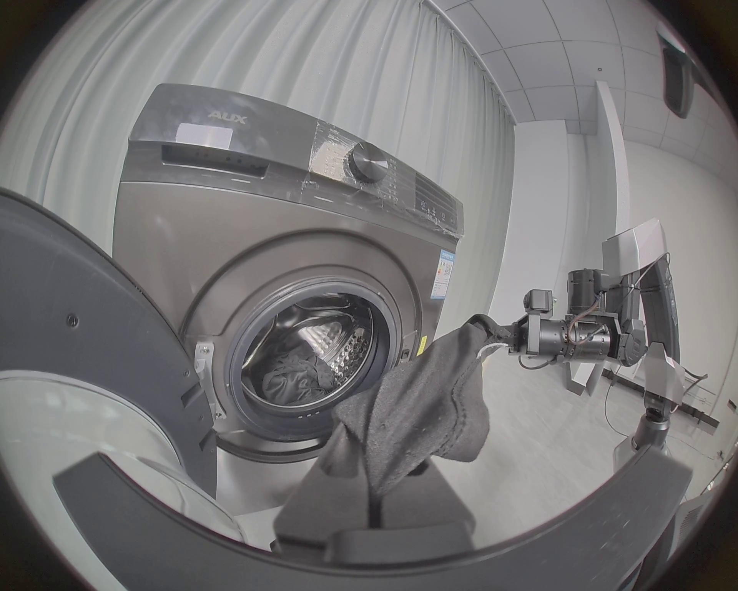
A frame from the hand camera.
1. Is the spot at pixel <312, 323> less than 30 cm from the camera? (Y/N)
N
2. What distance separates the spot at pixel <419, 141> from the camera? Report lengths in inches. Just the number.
37.9
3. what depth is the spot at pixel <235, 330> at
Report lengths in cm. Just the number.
22.8
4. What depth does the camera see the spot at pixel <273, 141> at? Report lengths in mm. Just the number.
179
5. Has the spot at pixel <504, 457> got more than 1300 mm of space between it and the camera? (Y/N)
N
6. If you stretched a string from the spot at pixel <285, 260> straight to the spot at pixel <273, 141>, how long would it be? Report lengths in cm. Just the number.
14.7
